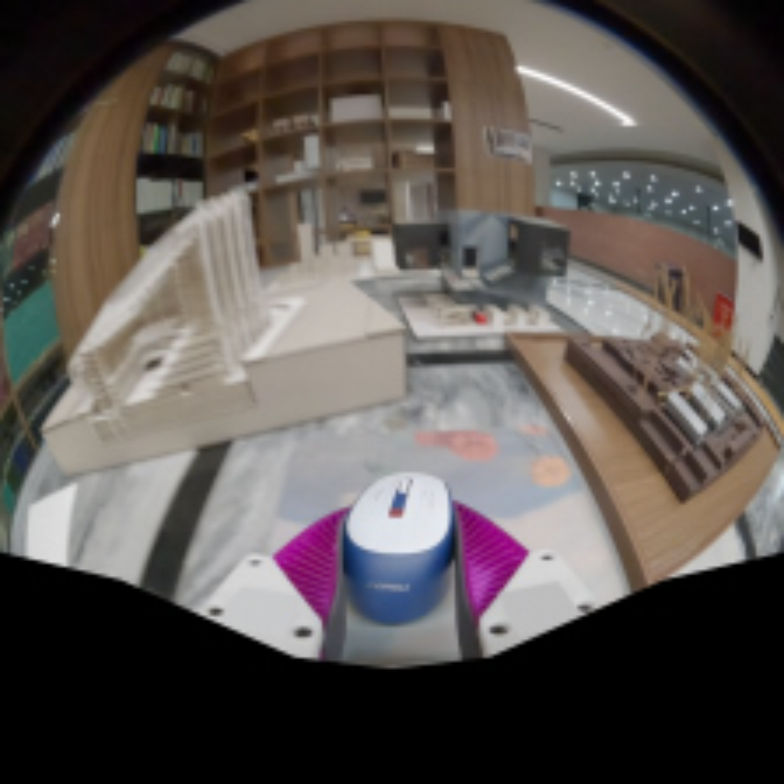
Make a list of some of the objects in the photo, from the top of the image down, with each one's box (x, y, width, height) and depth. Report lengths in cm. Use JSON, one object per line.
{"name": "white site model", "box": [42, 192, 364, 280], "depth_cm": 24.6}
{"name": "white architectural model", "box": [70, 192, 200, 246], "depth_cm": 32.3}
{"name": "black monitor", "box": [511, 217, 59, 59], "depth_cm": 42.9}
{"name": "black monitor", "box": [392, 224, 56, 46], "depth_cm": 53.5}
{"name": "wooden display base", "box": [42, 280, 364, 196], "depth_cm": 30.2}

